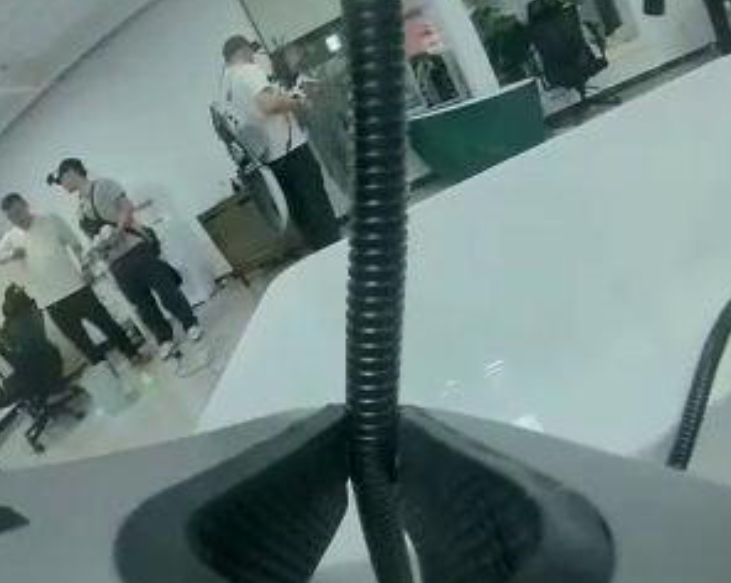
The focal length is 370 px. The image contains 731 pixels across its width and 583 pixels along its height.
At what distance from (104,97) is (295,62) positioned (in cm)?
182.9

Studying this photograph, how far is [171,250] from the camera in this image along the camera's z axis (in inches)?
125.12

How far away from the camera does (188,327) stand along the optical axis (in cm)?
263.4

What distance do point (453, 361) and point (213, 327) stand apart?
7.533ft

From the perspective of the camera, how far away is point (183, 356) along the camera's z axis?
2.484 metres

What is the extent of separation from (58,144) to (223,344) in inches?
108.15

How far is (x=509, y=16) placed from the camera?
2653 millimetres

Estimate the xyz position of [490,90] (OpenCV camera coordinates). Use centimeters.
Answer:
(110.9, -175.4, 286.1)

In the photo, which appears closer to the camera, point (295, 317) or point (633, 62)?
point (295, 317)

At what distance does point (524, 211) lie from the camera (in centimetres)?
76.3

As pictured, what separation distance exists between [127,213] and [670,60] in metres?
5.090

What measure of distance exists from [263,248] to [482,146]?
1.912 meters

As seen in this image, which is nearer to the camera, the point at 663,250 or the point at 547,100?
the point at 663,250

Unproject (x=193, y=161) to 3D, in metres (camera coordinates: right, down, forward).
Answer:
(-1.576, -1.131, 3.078)

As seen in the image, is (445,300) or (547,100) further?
(547,100)

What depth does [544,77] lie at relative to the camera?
2732 mm

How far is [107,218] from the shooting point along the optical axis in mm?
2217

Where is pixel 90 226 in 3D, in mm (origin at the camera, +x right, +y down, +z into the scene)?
(-1887, -379, 2207)

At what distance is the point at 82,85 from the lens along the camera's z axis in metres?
2.656

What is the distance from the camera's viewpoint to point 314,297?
0.790 m

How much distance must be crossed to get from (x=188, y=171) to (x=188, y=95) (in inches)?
27.27
